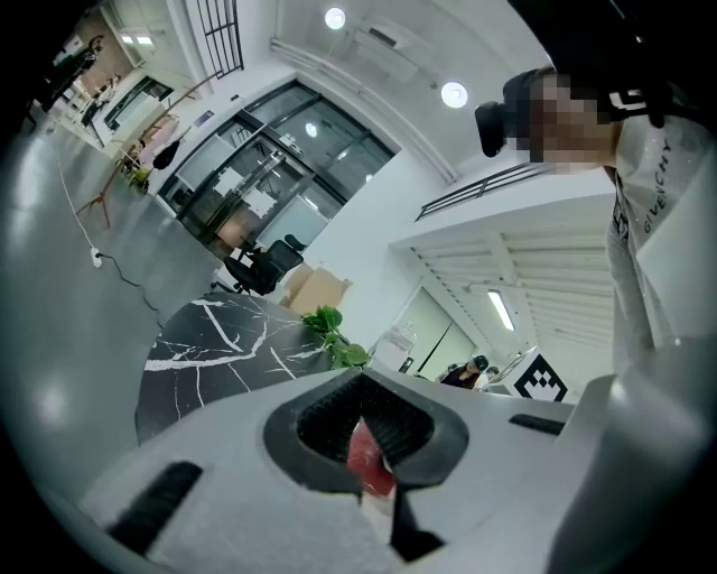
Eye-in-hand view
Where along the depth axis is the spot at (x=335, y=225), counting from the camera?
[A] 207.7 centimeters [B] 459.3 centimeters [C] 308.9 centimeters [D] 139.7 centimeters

C

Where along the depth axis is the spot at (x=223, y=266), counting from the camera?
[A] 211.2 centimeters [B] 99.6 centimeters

A

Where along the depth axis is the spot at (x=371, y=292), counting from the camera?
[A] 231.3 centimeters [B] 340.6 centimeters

B

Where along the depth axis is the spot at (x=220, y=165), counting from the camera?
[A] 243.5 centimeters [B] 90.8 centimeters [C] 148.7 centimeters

A

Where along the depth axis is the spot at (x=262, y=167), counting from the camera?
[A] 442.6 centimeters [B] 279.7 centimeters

B

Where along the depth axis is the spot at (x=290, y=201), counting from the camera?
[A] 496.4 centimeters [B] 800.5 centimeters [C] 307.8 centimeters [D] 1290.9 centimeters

C

